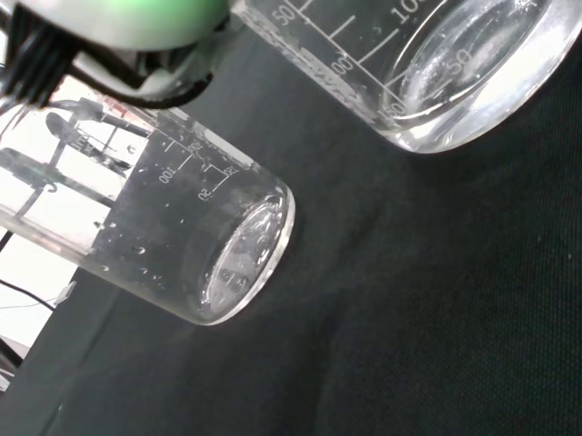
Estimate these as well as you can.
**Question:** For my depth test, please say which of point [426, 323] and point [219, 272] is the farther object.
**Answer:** Point [219, 272]

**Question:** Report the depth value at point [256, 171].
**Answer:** Around 8 inches

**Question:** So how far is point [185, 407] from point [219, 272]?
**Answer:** Around 2 inches

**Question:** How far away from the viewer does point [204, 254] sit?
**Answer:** Around 7 inches

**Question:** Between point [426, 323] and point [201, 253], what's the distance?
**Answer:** Around 4 inches

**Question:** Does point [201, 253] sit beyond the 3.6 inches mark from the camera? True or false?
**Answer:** True

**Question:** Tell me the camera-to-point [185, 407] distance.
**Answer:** Around 7 inches

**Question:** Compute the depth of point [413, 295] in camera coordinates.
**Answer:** Around 5 inches

